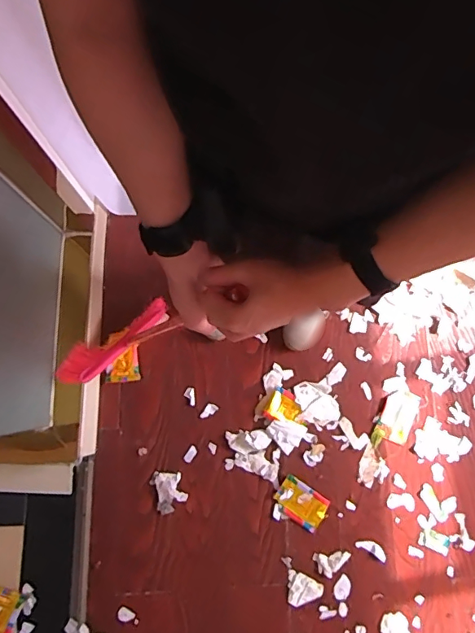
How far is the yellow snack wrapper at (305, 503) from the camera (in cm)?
126.6
